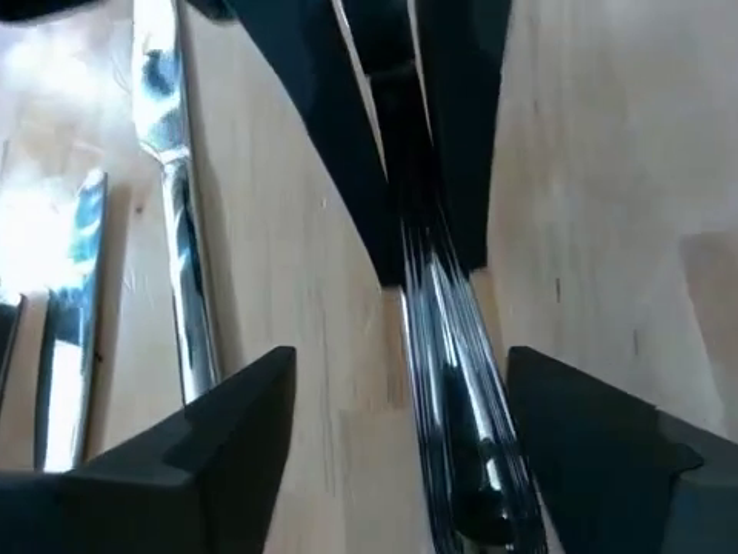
The left-right offset of the silver knife at <157, 71> with respect to the end effector is 8.6cm to the left.
For the fingers to line up with the knife handle at <183, 228>, the hand should shift 6.7cm to the left.
Along the tool axis, the silver knife at <157, 71> sits beyond the tool tip by 10.2cm.
